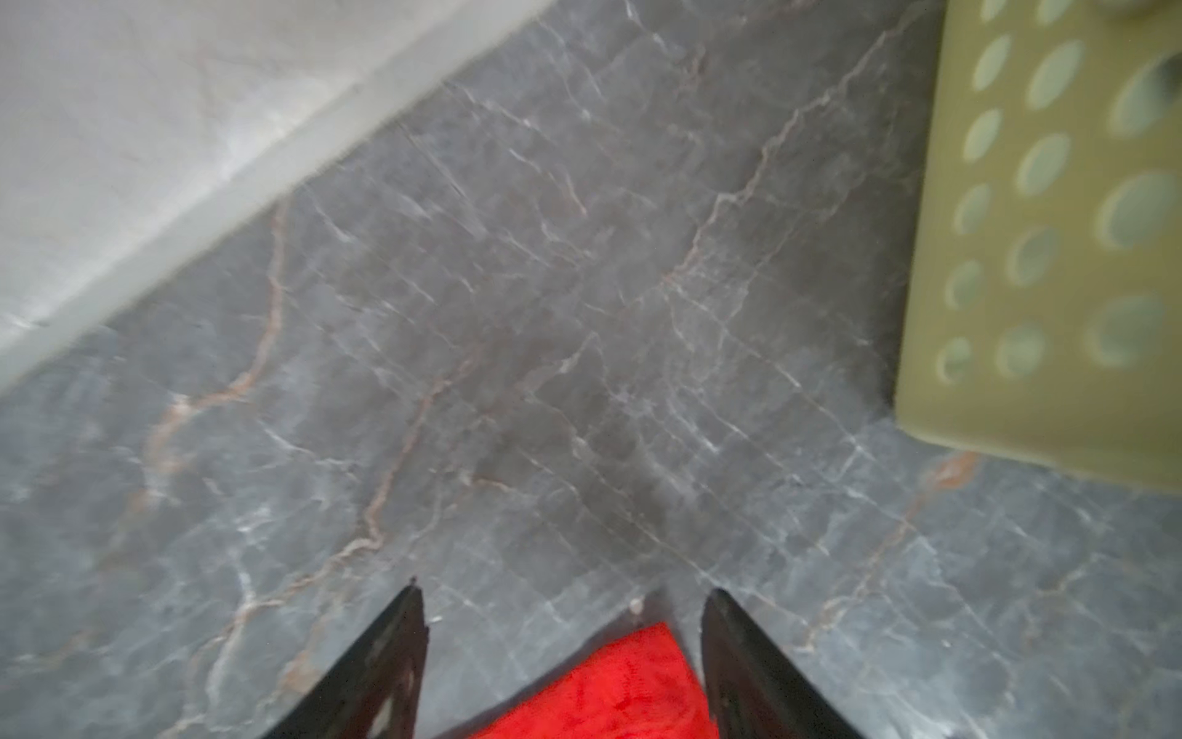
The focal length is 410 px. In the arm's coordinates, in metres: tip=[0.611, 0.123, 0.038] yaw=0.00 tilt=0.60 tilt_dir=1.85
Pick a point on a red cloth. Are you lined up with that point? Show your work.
Red cloth: pixel (634, 694)
Where the gripper would land if lowered straight down: (576, 571)
Gap right in the image ≈ 0.016 m
Gap up in the image ≈ -0.027 m
Image right, in the arm's axes = (cos(yaw), sin(yaw)) = (cos(0.00), sin(0.00)) = (1.000, 0.000)
Image up, in the arm's axes = (-sin(yaw), cos(yaw)) = (0.000, 1.000)
Move = gap right * image right + gap up * image up = 0.016 * (1.000, 0.000) + (-0.027) * (0.000, 1.000) = (0.016, -0.027) m
New position = tip + move = (0.611, 0.123) + (0.016, -0.027) = (0.627, 0.096) m
Length of the move = sqrt(0.016^2 + (-0.027)^2) = 0.031 m
Lined up (within 0.02 m)? 0.031 >= 0.02, so no
